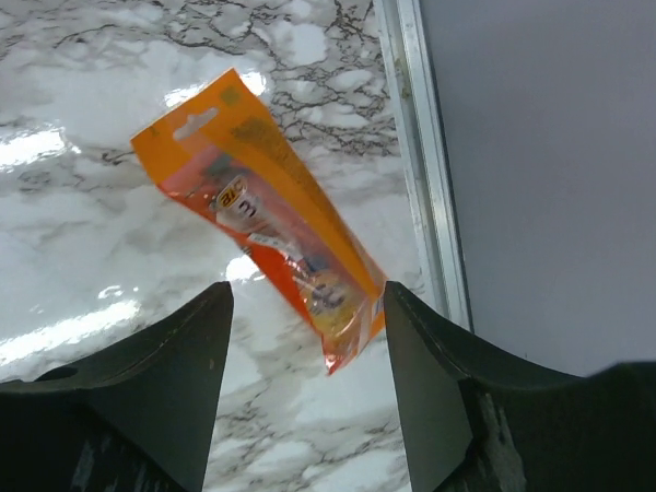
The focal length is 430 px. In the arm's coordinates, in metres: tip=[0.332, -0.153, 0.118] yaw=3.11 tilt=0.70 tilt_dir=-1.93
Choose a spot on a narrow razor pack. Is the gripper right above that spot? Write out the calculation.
Narrow razor pack: at (267, 227)
Spot straight below the gripper: (272, 241)
Gap right in the image: about -0.003 m
Gap up in the image: about 0.008 m
Image right, in the arm's axes = (cos(yaw), sin(yaw)) = (cos(3.11), sin(3.11)) = (-1.000, 0.032)
Image up, in the arm's axes = (-sin(yaw), cos(yaw)) = (-0.032, -1.000)
Move = gap right * image right + gap up * image up = -0.003 * (-1.000, 0.032) + 0.008 * (-0.032, -1.000) = (0.003, -0.008) m
Goal = tip + move = (0.332, -0.153) + (0.003, -0.008) = (0.335, -0.161) m
Distance to move = sqrt(0.003^2 + (-0.008)^2) = 0.009 m
Lined up (within 0.02 m)? 0.009 < 0.02, so yes
